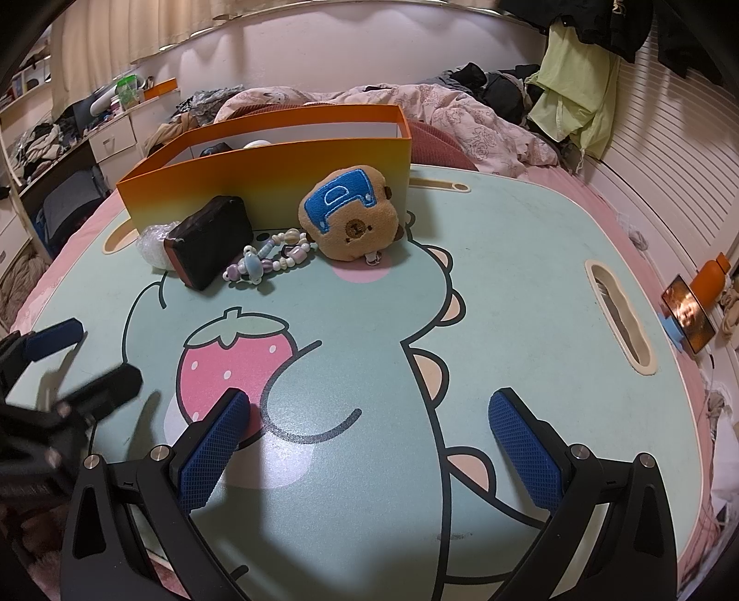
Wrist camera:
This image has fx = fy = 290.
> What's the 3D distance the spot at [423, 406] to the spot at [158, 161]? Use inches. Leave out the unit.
12
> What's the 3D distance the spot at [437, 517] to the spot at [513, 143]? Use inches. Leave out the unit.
25
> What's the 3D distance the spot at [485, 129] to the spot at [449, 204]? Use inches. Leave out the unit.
11
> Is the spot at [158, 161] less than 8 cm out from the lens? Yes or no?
no
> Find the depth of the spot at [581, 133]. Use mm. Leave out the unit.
581
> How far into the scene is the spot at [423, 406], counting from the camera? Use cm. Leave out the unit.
11
